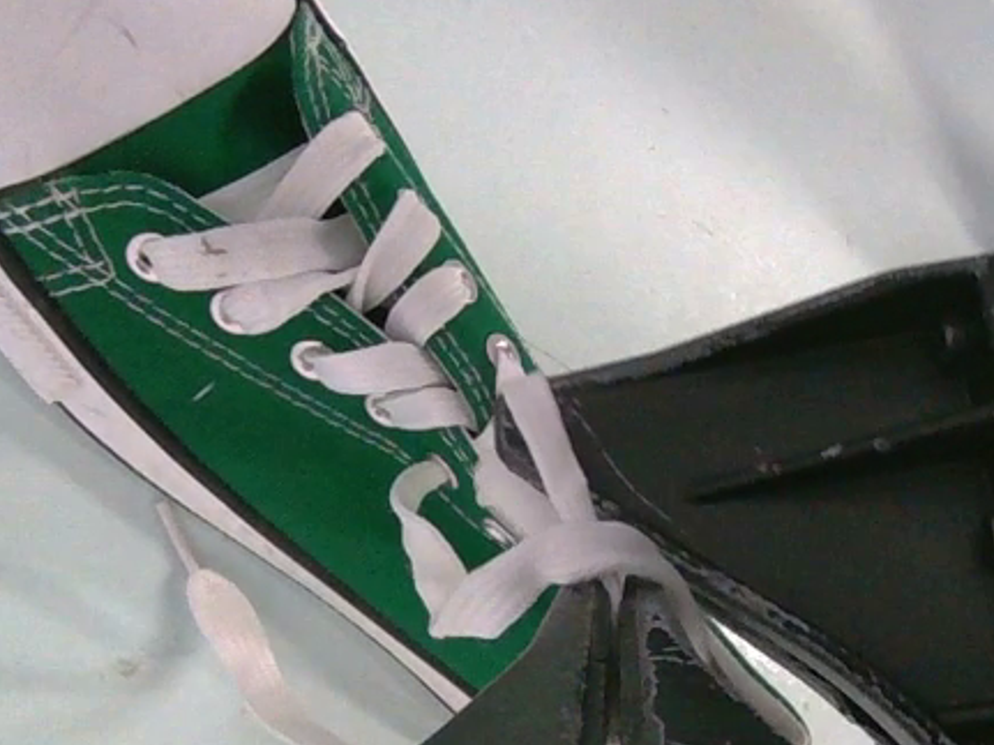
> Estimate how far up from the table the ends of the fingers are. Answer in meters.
about 0.123m
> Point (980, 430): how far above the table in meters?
about 0.166m
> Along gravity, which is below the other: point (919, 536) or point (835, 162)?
point (835, 162)
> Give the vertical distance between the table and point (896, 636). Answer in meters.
about 0.159m
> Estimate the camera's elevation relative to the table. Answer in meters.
about 0.238m
